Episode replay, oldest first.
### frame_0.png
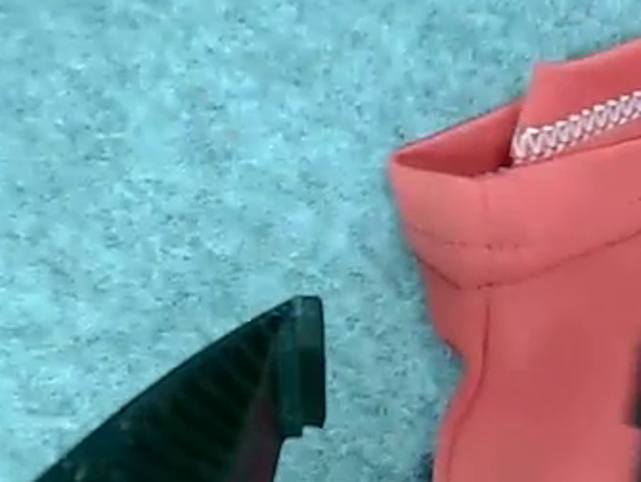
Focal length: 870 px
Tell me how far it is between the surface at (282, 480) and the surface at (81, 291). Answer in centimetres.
~5.6 cm
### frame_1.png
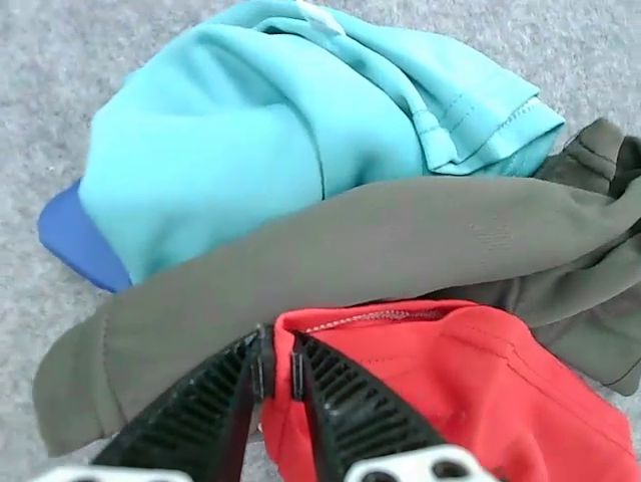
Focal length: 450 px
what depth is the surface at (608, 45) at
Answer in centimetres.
~21.4 cm
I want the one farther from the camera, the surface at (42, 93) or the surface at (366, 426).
The surface at (42, 93)
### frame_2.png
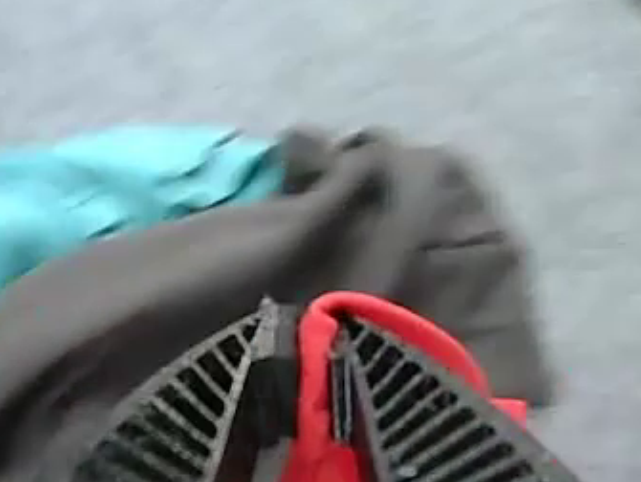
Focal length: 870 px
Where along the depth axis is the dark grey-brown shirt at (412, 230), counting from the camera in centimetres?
~35.3 cm
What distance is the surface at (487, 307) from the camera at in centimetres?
~37.4 cm
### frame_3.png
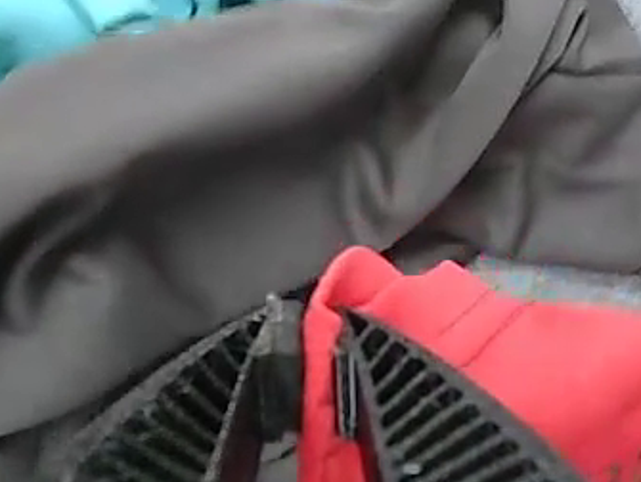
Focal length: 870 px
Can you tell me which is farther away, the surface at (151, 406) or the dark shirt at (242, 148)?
The dark shirt at (242, 148)
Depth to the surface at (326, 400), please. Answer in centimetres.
~13.2 cm
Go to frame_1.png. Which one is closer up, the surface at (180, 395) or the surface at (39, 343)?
The surface at (180, 395)
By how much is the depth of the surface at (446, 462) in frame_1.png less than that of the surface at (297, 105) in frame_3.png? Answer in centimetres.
13.4 cm
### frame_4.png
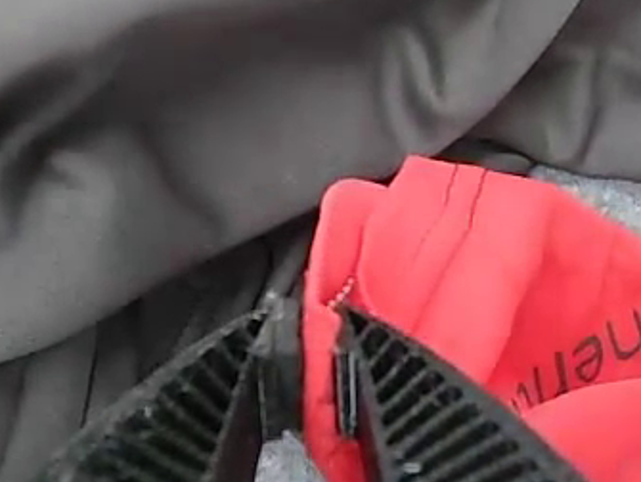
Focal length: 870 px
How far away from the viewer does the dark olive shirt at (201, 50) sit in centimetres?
~16.0 cm
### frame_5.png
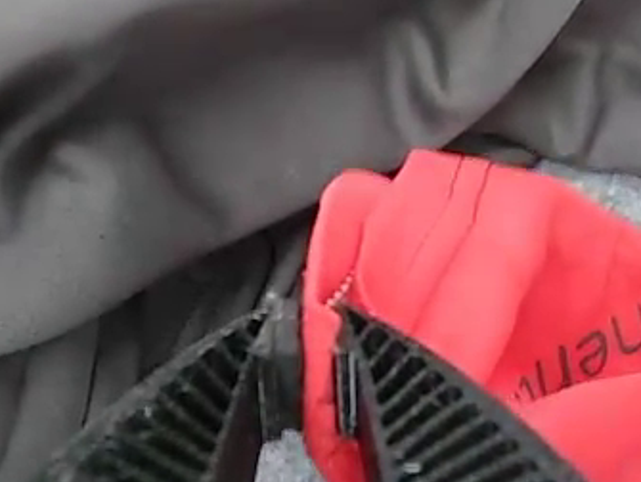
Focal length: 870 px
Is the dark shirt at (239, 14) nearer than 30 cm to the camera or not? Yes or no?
Yes
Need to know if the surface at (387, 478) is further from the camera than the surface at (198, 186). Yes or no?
No
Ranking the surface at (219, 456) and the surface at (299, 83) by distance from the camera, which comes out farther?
The surface at (299, 83)
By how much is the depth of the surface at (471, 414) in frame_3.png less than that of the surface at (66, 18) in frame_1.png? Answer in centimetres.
8.7 cm
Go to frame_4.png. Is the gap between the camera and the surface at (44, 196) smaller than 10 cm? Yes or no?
No
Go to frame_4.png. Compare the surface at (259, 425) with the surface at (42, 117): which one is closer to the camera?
The surface at (259, 425)
